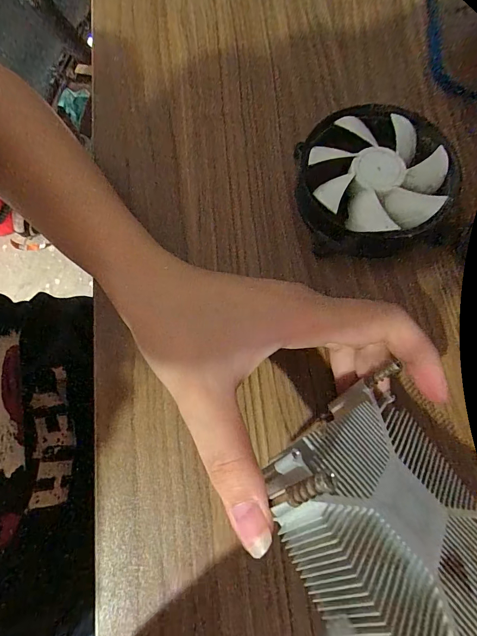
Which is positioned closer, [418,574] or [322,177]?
[418,574]

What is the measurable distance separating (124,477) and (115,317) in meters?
0.09

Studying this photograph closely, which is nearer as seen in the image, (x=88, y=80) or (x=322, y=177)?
(x=322, y=177)

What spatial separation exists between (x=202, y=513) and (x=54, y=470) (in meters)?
0.17

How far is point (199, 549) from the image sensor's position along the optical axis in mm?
175

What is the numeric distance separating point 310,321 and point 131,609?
0.544 ft

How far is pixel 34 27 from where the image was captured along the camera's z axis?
0.51 metres

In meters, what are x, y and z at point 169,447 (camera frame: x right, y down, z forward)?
(-0.038, 0.071, 0.188)

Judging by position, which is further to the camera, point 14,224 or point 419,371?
point 14,224

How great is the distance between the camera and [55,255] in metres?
1.08

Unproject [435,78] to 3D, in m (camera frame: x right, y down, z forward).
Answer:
(0.146, -0.177, 0.253)

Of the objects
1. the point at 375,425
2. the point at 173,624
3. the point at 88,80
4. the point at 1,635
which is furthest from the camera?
the point at 88,80

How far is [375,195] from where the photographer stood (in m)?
0.20

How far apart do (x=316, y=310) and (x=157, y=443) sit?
117 millimetres

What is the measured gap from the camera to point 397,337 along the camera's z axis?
0.14 m

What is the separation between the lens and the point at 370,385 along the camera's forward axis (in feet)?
0.53

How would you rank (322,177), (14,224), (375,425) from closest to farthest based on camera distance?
(375,425) → (322,177) → (14,224)

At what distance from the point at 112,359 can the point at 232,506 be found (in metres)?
0.12

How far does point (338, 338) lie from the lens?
0.14 m

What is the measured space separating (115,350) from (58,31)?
563mm

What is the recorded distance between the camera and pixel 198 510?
18.0cm

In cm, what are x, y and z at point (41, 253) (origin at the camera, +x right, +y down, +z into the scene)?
(-61.7, -20.3, 107.3)

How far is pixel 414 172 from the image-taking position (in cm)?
20.6
